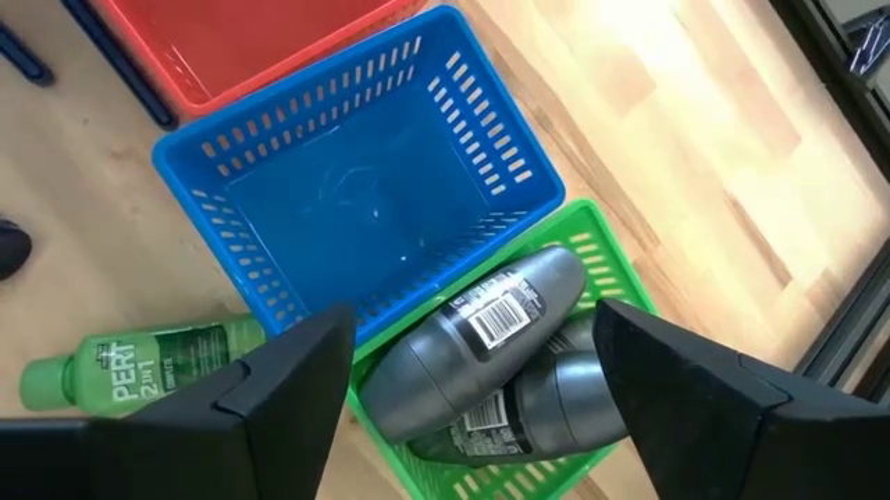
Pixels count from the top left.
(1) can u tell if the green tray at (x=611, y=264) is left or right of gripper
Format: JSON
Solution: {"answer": "right"}
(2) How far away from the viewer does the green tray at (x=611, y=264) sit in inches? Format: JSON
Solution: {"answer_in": 9.4}
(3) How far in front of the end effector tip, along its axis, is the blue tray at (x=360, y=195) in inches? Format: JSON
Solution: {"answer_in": 6.0}
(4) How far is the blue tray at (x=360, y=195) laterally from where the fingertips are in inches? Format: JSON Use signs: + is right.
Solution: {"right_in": -2.3}
